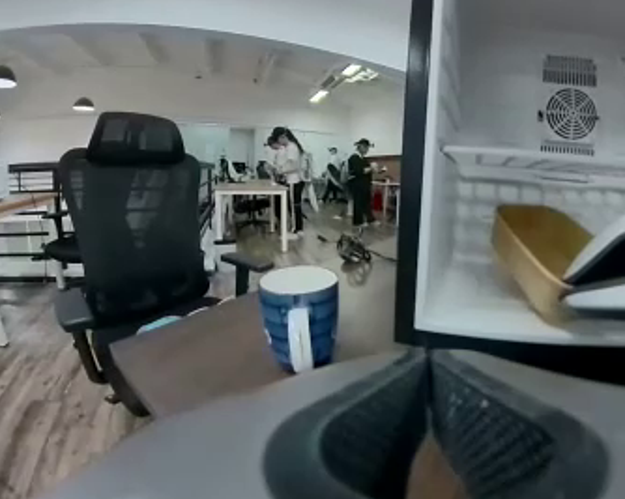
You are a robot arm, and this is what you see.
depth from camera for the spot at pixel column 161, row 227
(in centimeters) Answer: 107 centimeters
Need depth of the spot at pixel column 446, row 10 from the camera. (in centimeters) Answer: 19 centimeters
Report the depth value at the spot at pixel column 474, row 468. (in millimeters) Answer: 73 millimeters
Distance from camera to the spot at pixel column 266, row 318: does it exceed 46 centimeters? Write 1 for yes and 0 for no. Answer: 0
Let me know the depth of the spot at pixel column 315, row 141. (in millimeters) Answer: 4950 millimeters
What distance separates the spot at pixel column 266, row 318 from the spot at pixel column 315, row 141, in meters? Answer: 5.08 meters
